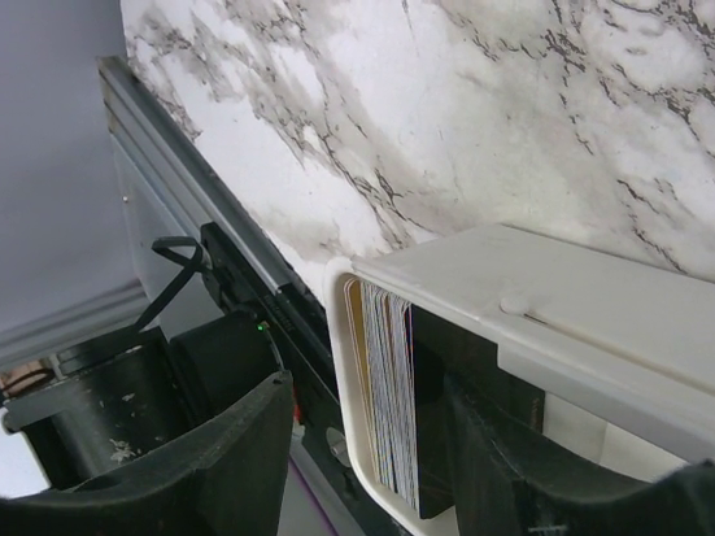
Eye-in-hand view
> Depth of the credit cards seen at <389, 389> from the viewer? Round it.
I'd estimate 0.16 m.
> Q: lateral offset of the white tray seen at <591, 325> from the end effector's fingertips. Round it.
0.05 m to the right to line up with the white tray seen at <591, 325>.
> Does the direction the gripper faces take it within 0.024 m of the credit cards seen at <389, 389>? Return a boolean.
true
